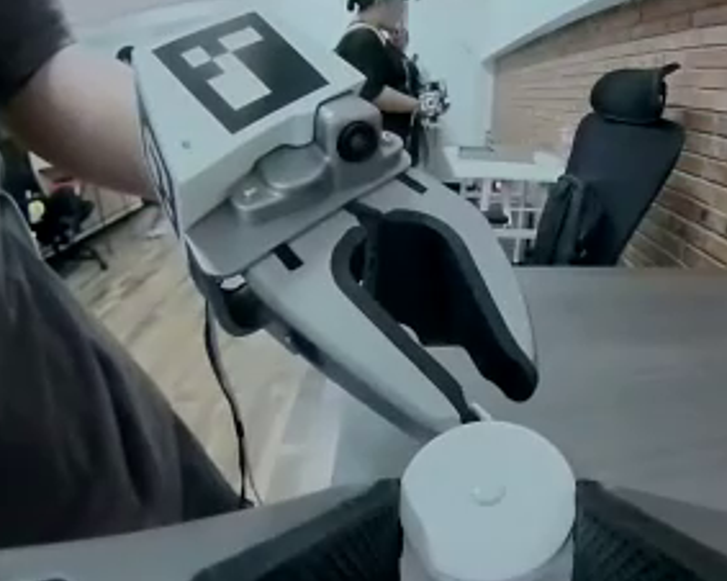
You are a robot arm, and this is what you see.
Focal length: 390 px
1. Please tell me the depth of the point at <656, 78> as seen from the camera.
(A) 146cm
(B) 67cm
(B)
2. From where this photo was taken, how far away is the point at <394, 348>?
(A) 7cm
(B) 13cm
(B)
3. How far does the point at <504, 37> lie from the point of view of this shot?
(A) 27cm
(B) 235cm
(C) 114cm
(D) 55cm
(B)
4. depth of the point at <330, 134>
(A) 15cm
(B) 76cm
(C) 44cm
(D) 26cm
(A)
